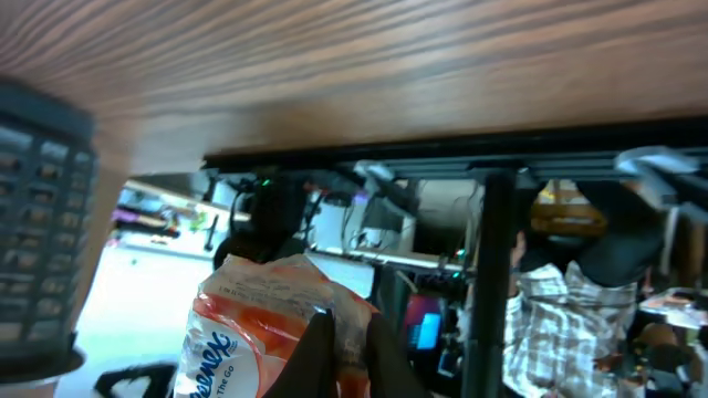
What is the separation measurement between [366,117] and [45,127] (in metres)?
0.34

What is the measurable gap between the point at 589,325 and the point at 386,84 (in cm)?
159.7

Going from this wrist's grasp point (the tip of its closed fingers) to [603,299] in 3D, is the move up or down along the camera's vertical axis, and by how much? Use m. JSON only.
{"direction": "down", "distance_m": 0.364}

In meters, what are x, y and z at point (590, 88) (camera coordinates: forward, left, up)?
(0.195, -0.131, 0.060)

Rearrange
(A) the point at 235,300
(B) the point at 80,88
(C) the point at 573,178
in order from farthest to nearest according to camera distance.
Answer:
(B) the point at 80,88
(C) the point at 573,178
(A) the point at 235,300

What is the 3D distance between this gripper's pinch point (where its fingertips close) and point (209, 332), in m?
0.05

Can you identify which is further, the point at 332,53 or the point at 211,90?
the point at 211,90

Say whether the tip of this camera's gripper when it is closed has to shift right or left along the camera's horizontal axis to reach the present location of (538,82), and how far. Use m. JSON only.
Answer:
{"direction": "right", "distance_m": 0.104}

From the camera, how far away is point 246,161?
43.6 cm

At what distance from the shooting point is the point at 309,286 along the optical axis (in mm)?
106

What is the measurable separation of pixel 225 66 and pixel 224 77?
1.8 centimetres

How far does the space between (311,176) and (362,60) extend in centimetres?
19.5

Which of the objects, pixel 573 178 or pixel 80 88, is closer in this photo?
pixel 573 178

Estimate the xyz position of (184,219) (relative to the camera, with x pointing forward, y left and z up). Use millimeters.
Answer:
(2292, 1067, -139)

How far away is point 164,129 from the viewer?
1.323ft

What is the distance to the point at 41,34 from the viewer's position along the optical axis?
0.786 feet

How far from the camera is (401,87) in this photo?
9.01 inches

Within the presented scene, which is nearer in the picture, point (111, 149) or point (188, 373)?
point (188, 373)

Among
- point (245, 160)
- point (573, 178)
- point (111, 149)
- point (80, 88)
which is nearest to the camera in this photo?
point (573, 178)

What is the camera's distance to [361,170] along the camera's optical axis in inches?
13.64

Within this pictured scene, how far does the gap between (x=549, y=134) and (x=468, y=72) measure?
9.0 centimetres

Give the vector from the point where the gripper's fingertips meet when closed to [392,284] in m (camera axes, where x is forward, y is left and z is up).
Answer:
(0.515, -0.071, -0.113)

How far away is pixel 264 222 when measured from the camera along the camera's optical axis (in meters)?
0.40

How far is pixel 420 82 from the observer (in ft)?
0.71

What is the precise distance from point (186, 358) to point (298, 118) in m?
0.23

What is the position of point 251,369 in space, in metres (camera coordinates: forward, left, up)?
(0.106, 0.029, -0.051)

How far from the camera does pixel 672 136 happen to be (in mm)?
209
